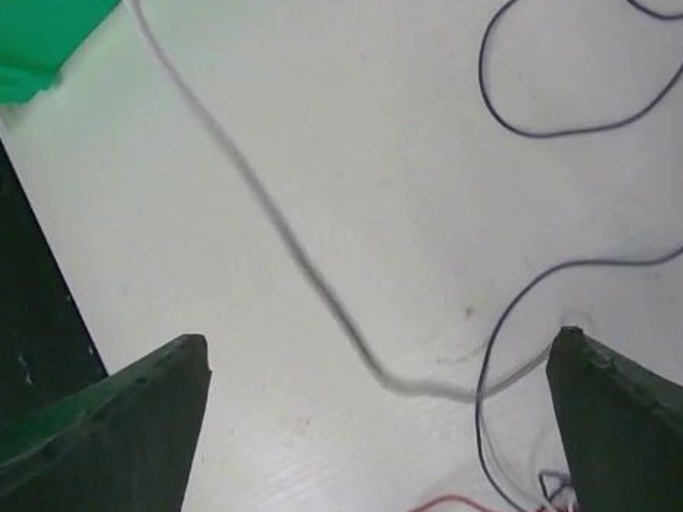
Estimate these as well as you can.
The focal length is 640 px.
(1) how far is it pixel 610,274 to pixel 94,189
(in mm) Answer in JSON.
Solution: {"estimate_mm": 319}
(2) What is the distance between pixel 395,74 and pixel 645,486, measured point to point, in mm? Answer in JSON.
Solution: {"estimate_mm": 260}
(3) Could you estimate how far pixel 94,189 is from the camera, in mm? Answer in JSON.
Solution: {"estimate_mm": 422}
